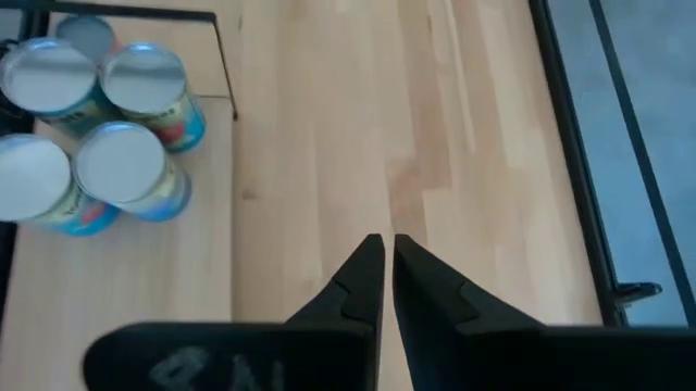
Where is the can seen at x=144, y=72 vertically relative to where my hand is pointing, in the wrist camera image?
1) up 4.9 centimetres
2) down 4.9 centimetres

1

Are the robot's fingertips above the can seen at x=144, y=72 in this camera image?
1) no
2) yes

1

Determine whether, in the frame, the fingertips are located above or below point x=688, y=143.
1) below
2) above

1

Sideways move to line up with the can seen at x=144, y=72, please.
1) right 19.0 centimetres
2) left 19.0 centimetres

2

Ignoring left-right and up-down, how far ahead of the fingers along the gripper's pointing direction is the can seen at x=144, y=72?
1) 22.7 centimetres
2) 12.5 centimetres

1

